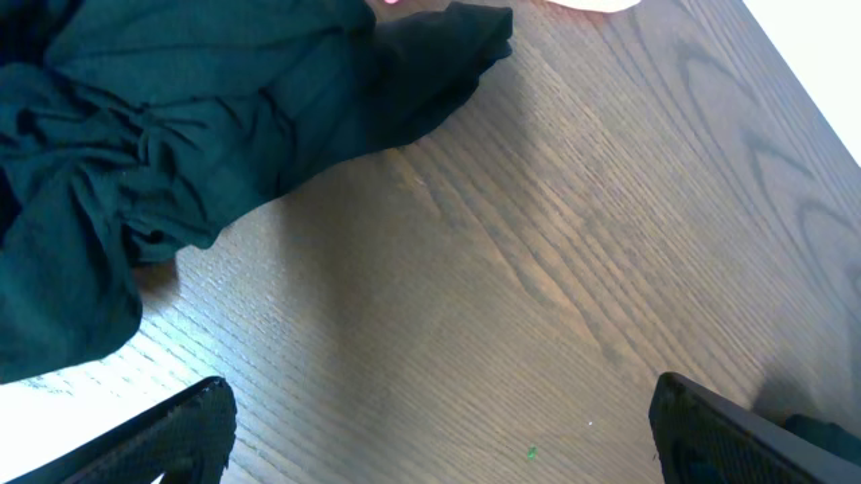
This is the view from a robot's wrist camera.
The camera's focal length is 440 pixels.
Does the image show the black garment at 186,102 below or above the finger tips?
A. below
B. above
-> B. above
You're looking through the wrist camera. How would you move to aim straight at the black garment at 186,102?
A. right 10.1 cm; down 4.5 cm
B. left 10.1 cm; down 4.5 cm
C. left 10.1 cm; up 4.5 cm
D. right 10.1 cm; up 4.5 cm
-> C. left 10.1 cm; up 4.5 cm
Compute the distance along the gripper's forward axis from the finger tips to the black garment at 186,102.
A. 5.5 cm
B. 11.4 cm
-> B. 11.4 cm
